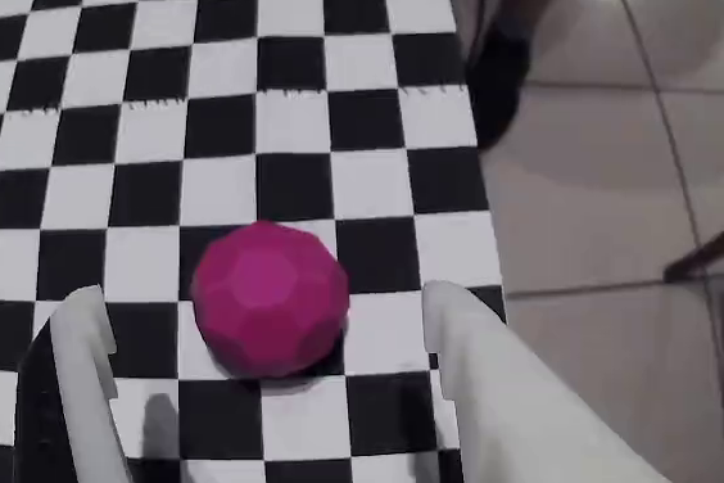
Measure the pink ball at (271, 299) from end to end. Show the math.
True size ~ 3.3 cm
Endpoints: (236, 229), (306, 369)
Size in pixels = sqrt((306 - 236)**2 + (369 - 229)**2) = 157 px
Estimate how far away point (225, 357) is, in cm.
14.3
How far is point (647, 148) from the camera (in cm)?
88.2
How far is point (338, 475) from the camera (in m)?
0.15
